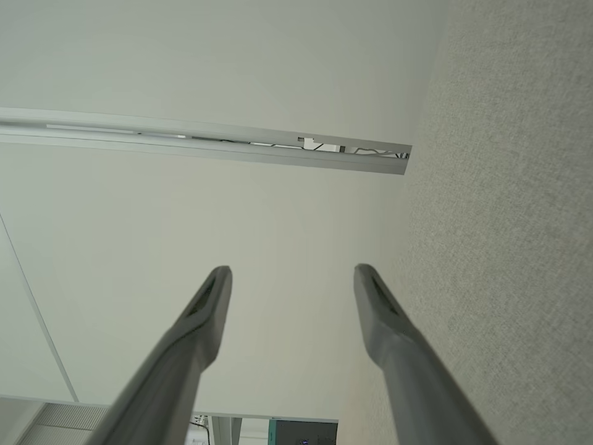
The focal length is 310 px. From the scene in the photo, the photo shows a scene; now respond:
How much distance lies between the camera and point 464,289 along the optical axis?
0.714ft

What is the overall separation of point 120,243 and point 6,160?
26.1 centimetres

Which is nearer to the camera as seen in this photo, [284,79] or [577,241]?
[577,241]

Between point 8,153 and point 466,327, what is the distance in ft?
2.62

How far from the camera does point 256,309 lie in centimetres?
72.6

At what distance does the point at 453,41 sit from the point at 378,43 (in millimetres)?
260

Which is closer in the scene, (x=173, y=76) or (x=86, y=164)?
(x=173, y=76)

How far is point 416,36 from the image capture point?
515 millimetres

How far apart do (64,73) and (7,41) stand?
10.4 cm

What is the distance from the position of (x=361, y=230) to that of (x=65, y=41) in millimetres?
632

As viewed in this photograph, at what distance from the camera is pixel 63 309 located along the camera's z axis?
0.72 meters

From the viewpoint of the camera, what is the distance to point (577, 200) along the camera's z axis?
0.475ft

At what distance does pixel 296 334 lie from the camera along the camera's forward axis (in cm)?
75.4

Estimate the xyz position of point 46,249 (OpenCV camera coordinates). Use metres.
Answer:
(-0.561, 0.059, 0.658)

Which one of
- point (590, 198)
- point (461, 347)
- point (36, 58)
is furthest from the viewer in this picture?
point (36, 58)

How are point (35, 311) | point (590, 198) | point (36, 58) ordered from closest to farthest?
point (590, 198), point (36, 58), point (35, 311)

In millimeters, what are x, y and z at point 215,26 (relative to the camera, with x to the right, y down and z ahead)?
(-131, -314, 507)

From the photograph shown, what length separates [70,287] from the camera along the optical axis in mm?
697

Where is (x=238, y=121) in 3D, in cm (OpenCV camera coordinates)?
(-10.6, -18.3, 56.7)

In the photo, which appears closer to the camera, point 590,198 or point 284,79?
point 590,198

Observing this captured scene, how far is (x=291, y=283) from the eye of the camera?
69.6 centimetres

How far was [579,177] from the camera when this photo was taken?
0.15m

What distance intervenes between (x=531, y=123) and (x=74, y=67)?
25.76 inches
